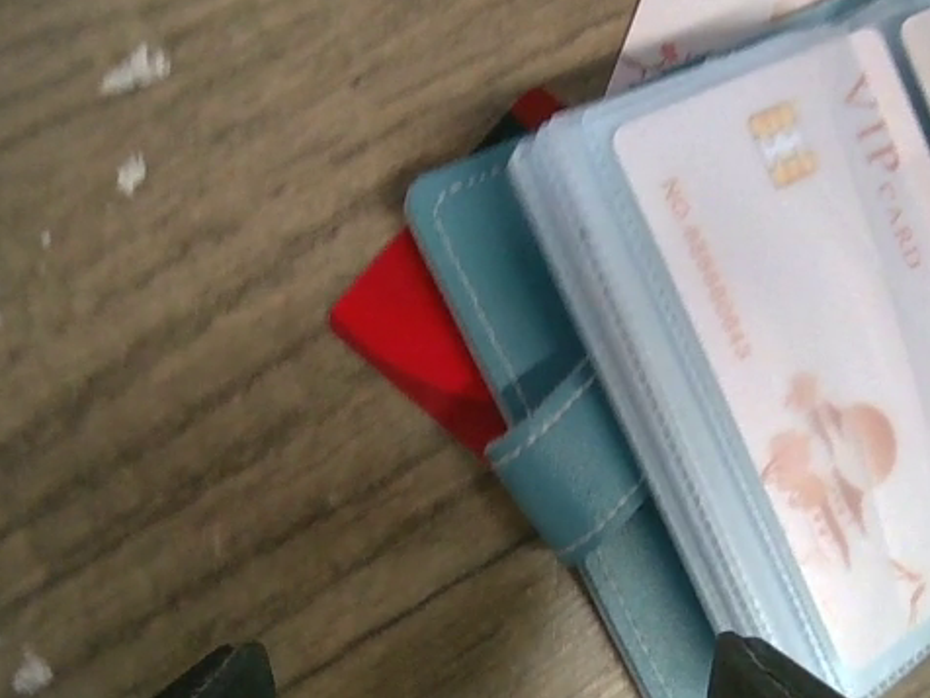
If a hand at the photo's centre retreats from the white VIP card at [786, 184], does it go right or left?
Left
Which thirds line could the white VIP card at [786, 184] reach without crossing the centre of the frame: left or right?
Right
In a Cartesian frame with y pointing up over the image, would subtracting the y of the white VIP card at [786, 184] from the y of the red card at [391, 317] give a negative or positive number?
Negative
